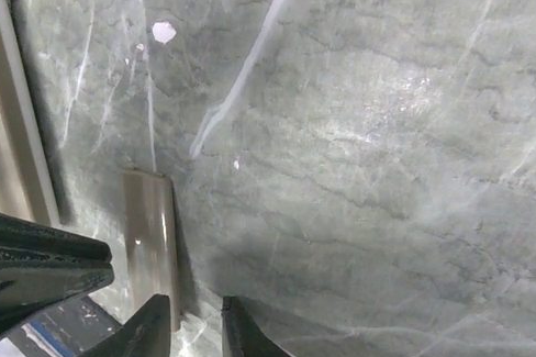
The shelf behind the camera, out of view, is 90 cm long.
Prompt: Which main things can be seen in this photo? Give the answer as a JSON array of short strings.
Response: ["grey veined surface", "small glossy rectangular strip", "pale long-edged piece at the left", "black gripper fingers", "dark and blue item in the lower left corner"]

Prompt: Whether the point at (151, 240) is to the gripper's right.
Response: no

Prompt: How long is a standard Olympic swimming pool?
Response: 50 metres

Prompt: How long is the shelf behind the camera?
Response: The shelf is 90 cm long.

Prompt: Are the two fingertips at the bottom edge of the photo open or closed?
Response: Open, with a gap between them

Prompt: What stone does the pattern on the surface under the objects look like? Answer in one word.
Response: Marble

